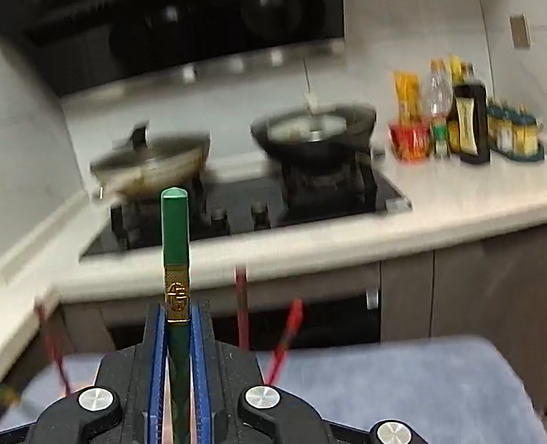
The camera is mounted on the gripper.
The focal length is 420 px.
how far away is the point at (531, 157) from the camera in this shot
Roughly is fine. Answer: 1.02 meters
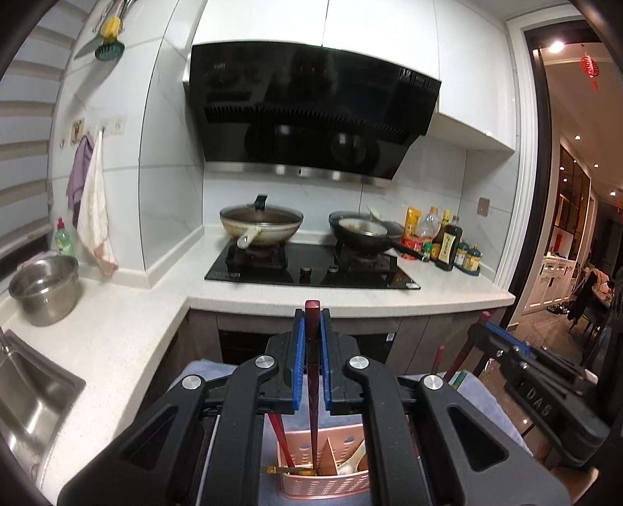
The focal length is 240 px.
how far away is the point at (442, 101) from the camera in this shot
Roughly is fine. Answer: 0.68 meters
